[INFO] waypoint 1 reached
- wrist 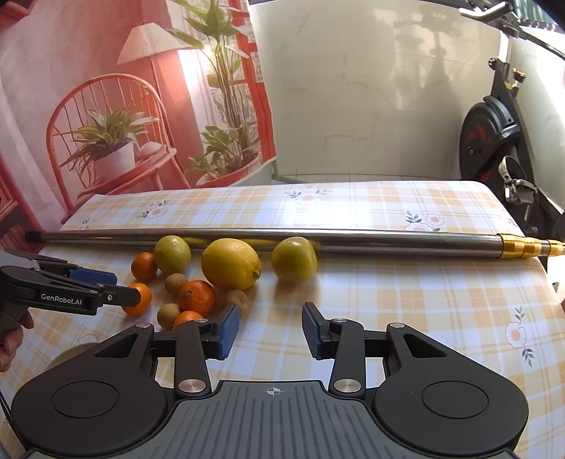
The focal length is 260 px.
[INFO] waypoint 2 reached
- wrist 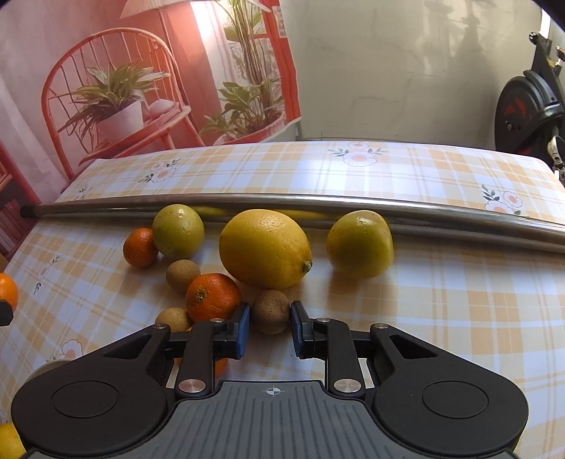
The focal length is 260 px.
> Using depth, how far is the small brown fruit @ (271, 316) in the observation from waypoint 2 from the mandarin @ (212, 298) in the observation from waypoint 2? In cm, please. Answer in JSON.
{"result_cm": 4.3}
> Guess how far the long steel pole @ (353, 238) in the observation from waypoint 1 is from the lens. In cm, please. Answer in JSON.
{"result_cm": 27.3}
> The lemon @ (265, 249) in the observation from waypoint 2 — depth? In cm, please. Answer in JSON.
{"result_cm": 15.8}
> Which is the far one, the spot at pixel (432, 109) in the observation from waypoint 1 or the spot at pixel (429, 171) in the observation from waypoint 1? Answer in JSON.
{"result": "spot at pixel (429, 171) in the observation from waypoint 1"}
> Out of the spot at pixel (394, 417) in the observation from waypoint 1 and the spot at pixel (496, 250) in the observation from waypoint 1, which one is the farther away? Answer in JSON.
{"result": "spot at pixel (496, 250) in the observation from waypoint 1"}
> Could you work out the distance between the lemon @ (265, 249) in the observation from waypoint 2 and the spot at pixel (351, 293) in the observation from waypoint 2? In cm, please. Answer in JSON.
{"result_cm": 6.8}
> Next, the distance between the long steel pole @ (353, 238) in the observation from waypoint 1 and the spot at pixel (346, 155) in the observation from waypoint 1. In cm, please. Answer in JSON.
{"result_cm": 117.2}
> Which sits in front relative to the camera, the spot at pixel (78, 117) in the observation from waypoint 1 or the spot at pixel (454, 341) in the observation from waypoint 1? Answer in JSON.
{"result": "spot at pixel (454, 341) in the observation from waypoint 1"}
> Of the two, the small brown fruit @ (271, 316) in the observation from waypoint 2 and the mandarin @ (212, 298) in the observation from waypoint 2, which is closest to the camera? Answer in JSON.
{"result": "small brown fruit"}
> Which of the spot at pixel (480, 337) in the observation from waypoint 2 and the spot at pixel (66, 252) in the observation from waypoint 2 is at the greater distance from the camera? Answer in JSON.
{"result": "spot at pixel (66, 252) in the observation from waypoint 2"}
